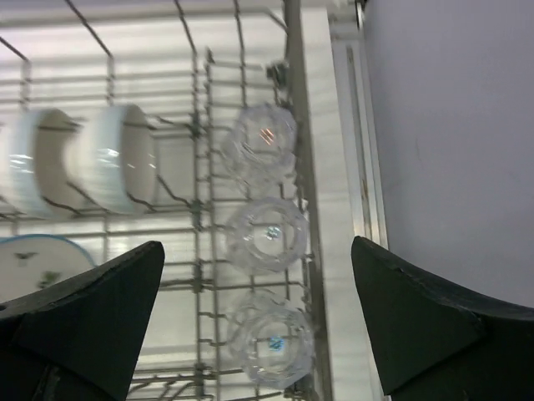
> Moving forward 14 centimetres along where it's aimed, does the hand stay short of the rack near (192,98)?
yes
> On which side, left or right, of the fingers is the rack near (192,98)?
left
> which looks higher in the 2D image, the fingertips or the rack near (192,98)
the rack near (192,98)
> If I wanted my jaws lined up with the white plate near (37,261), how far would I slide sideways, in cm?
20.2 centimetres left
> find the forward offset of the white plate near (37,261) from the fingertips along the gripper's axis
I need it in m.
approx. 0.069 metres
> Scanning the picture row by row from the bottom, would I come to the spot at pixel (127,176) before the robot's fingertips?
no
